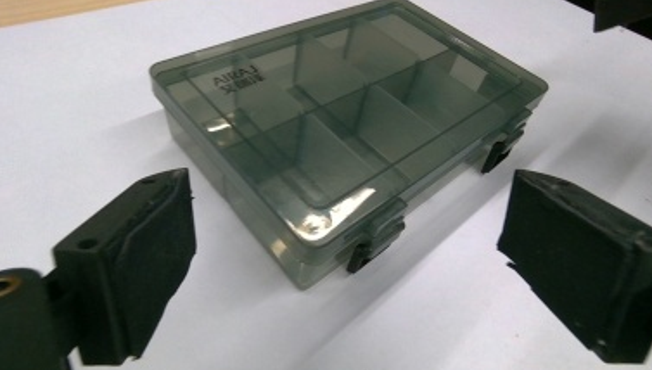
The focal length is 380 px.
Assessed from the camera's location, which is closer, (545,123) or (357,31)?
(357,31)

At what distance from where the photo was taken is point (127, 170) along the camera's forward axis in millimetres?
204

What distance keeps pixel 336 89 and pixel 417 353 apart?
0.153 meters

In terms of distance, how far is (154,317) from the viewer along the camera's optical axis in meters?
0.075

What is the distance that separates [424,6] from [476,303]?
0.325m

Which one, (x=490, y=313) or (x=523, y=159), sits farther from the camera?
(x=523, y=159)

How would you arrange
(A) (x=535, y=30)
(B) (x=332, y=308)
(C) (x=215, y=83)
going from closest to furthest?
(B) (x=332, y=308) → (C) (x=215, y=83) → (A) (x=535, y=30)

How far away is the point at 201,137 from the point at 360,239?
0.086 meters

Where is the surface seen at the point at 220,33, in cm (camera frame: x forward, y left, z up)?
(30.4, 8.6, 12.3)

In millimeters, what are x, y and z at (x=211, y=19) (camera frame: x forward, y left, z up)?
(316, 96, 139)

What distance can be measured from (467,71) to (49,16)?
1.141 feet

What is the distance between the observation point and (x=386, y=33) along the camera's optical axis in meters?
0.275

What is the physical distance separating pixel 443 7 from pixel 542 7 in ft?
0.457

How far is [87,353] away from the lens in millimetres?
65

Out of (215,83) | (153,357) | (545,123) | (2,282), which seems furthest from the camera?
(545,123)

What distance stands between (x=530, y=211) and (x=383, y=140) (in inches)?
5.54

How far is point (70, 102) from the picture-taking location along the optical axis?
230 millimetres

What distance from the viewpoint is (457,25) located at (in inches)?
14.92

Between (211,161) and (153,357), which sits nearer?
(153,357)

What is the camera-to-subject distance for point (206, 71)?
0.199 metres

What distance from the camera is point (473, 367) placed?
16.3cm

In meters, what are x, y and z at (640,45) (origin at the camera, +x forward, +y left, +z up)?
(0.416, -0.350, 0.155)

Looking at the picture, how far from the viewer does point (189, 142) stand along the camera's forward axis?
0.202m
